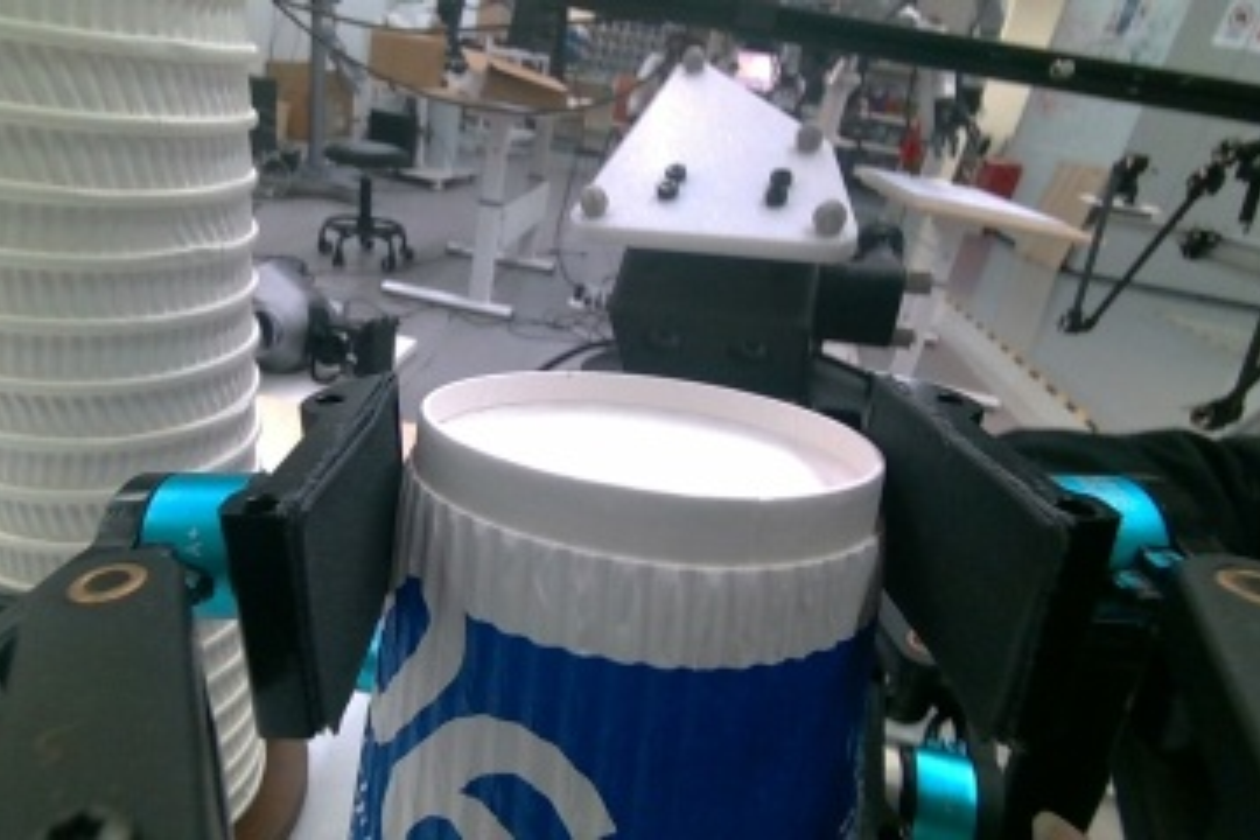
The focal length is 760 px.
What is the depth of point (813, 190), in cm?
14.4
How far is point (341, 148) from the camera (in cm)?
286.6
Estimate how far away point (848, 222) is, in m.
0.136
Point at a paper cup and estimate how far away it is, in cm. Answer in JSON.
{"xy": [628, 652], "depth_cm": 7.3}
